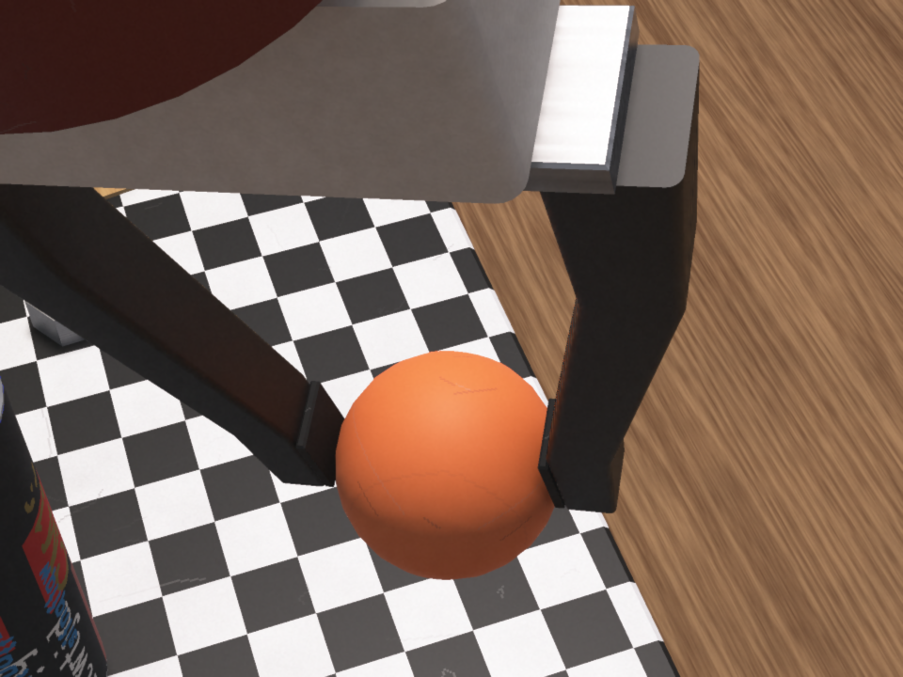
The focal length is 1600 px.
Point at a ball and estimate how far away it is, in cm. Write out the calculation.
Position in the image: (445, 465)
Edges: (434, 352), (451, 579)
Size in the image = sqrt((451 - 434)**2 + (579 - 352)**2) = 228 px
Physical size ~ 4.2 cm
Depth = focal length * physical size / size in the image = 1600 * 4.2 / 228 = 29.5 cm
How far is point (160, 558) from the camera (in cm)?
48.9
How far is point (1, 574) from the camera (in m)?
0.381
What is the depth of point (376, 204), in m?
0.586
